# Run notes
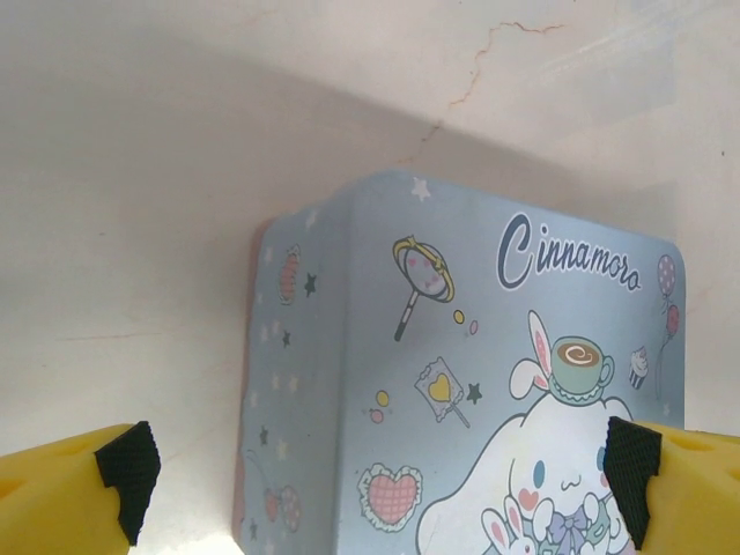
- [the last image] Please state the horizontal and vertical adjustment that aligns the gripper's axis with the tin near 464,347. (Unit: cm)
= right 2.3 / up 0.3
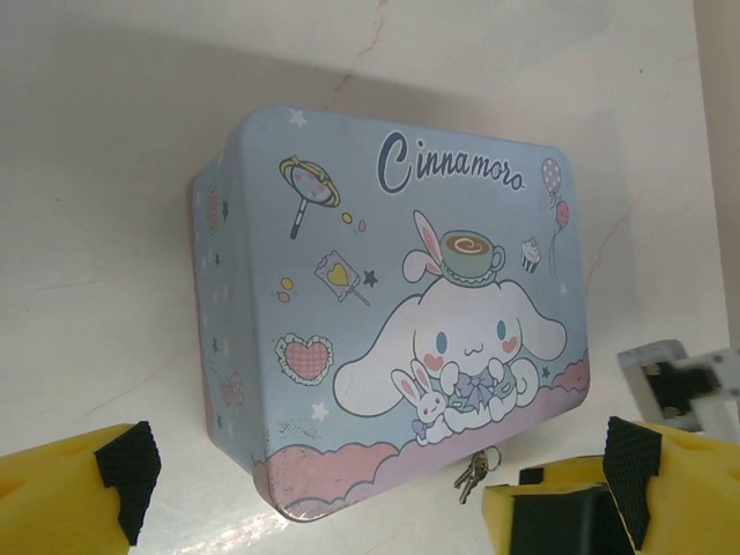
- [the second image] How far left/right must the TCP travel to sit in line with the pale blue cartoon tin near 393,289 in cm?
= right 0.6
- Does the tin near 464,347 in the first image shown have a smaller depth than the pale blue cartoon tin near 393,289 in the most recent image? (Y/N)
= Y
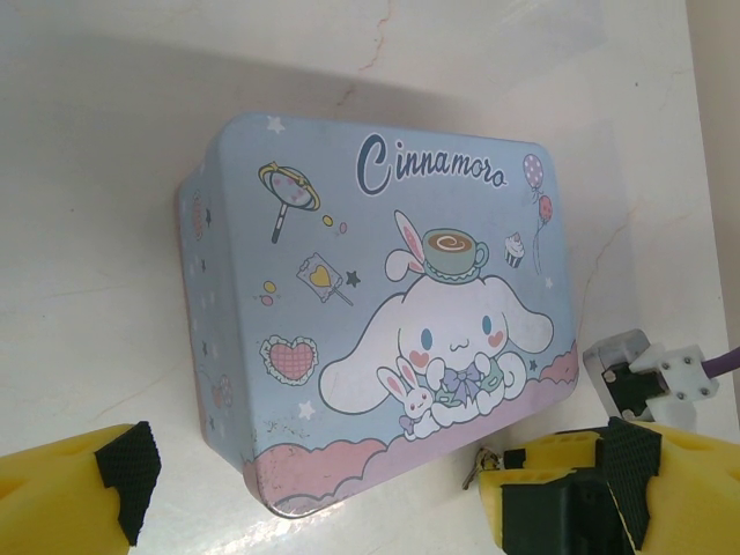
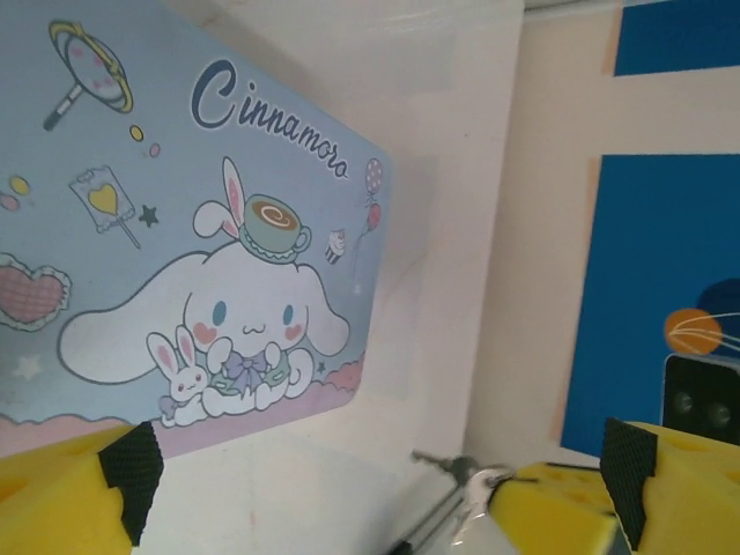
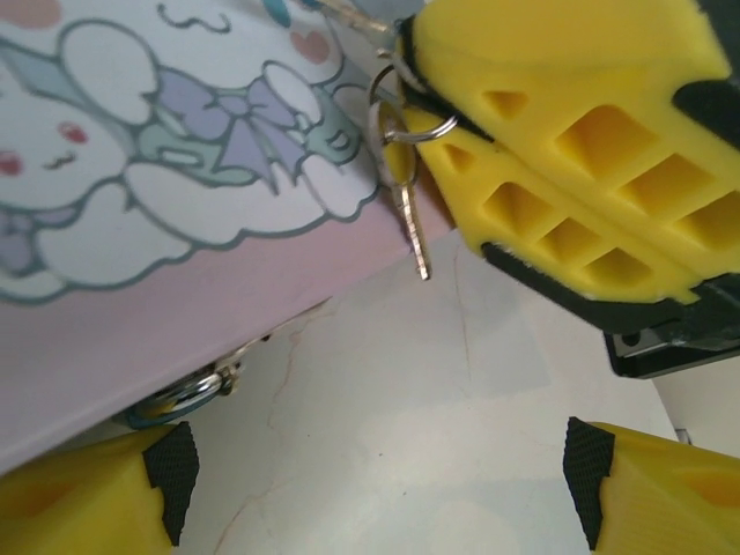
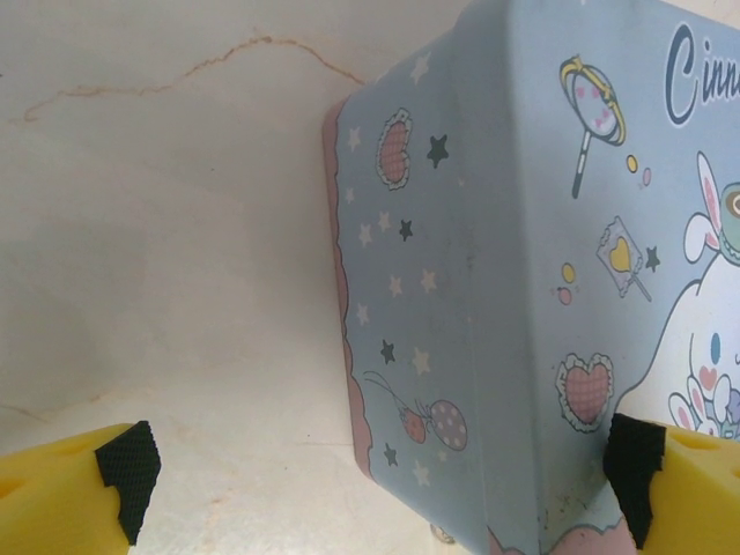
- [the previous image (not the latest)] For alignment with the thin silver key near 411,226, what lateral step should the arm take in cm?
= right 0.5
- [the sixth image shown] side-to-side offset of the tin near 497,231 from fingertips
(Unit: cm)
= right 2.1
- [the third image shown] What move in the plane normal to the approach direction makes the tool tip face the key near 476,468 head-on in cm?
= right 6.5 / down 16.2
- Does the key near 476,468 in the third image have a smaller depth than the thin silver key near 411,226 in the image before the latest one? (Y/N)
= N
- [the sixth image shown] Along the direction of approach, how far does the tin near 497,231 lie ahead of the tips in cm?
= 0.6
